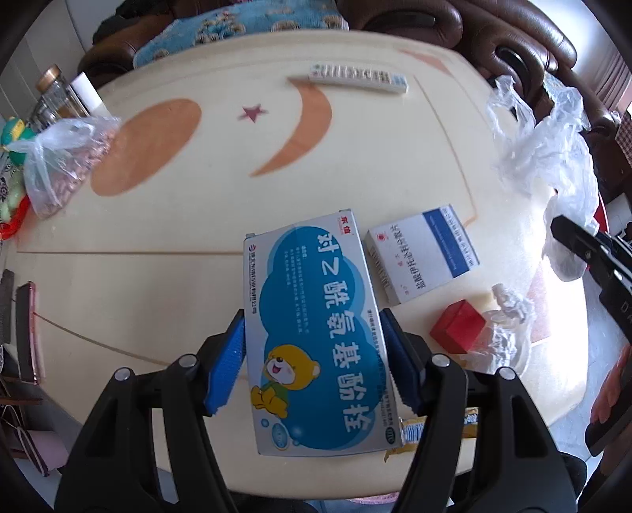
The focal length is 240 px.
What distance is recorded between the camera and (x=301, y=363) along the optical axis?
0.088 m

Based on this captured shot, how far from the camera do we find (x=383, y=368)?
0.262 ft

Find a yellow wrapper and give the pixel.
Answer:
(415, 430)

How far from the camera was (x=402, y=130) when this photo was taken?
0.253 m

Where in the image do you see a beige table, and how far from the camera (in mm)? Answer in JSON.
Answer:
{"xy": [198, 245], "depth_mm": 201}

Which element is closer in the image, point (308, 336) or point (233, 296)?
point (308, 336)

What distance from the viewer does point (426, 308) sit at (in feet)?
0.594

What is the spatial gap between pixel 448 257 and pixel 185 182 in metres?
0.263

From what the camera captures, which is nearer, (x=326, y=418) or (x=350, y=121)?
(x=326, y=418)

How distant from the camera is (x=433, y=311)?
0.180 m

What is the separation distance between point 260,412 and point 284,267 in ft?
0.214

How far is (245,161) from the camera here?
23.4cm

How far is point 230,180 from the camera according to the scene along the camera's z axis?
0.738 ft

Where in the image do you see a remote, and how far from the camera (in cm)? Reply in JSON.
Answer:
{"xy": [358, 77], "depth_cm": 27.6}

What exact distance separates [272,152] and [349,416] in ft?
0.791

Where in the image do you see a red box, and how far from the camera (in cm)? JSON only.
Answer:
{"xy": [458, 326], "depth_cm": 14.7}

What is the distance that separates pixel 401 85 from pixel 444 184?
0.587 feet

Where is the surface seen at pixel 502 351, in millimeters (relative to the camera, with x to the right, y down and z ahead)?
(141, 74, 134)

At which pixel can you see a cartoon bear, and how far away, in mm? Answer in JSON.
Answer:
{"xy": [291, 369], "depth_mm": 87}

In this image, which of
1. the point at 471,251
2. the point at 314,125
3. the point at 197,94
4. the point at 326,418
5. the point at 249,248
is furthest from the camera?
the point at 197,94

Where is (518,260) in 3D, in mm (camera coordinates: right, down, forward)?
(218, 6, 195)

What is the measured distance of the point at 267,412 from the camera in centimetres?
8.0
